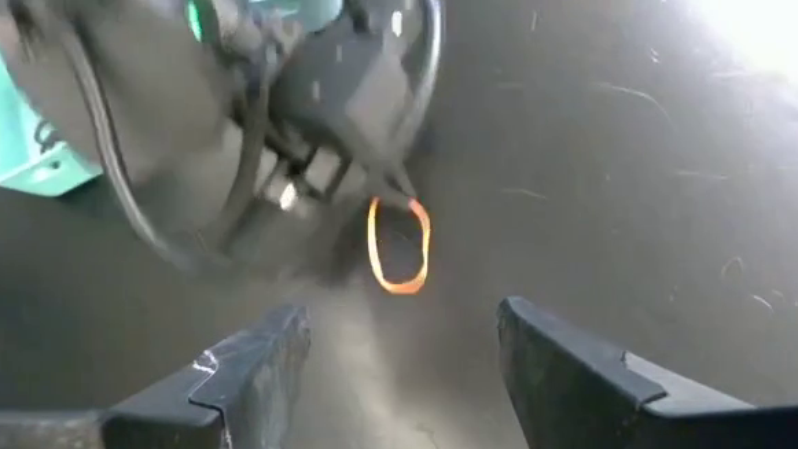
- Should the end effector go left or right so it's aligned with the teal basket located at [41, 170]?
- To bring the tool in line with the teal basket located at [41, 170], nudge it left.
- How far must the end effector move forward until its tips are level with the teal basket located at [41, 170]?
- Only counting the approach direction, the teal basket located at [41, 170] is forward of the fingertip plane by 24.9 centimetres.
